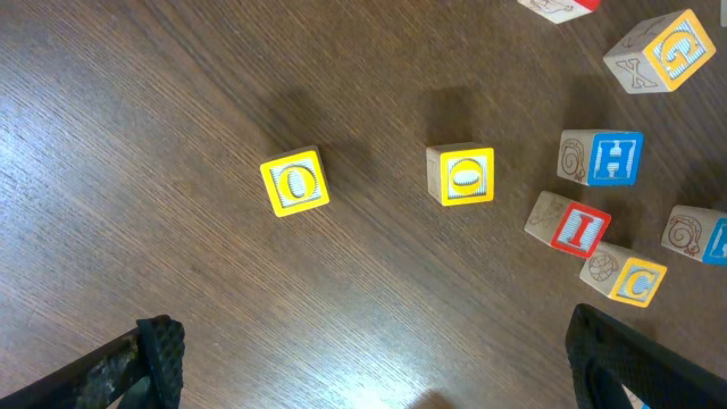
### in the cam frame, jaws up or down toward the wooden cube at 662,51
up

### If we only count the gripper's forward direction, how far is the wooden cube at 662,51 from the fingertips in meters?
0.141 meters

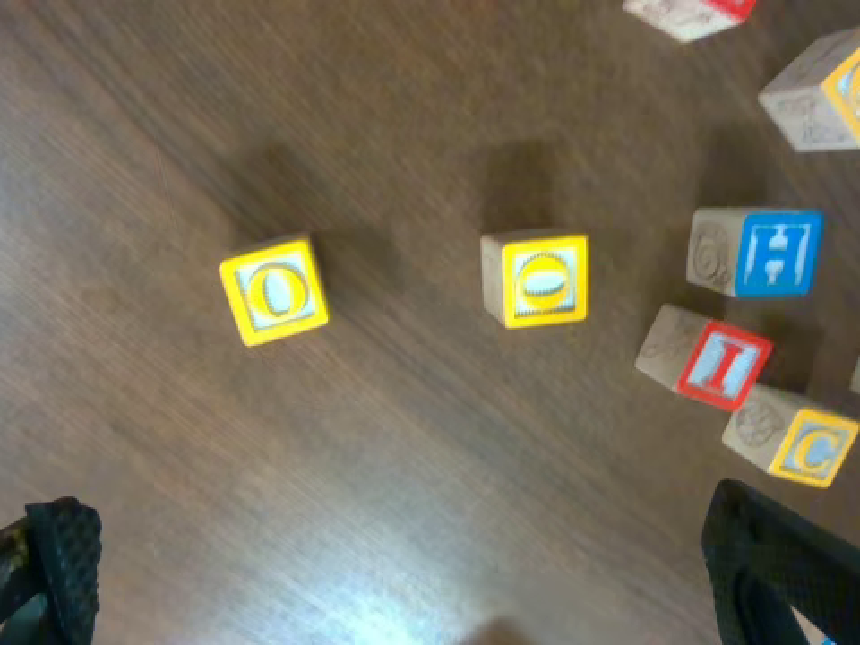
### in the cam frame, jaws up or down toward the wooden cube at 846,90
up

### If we only count the gripper's forward direction, how far is the wooden cube at 846,90 from the fingertips in meters?
0.141 meters

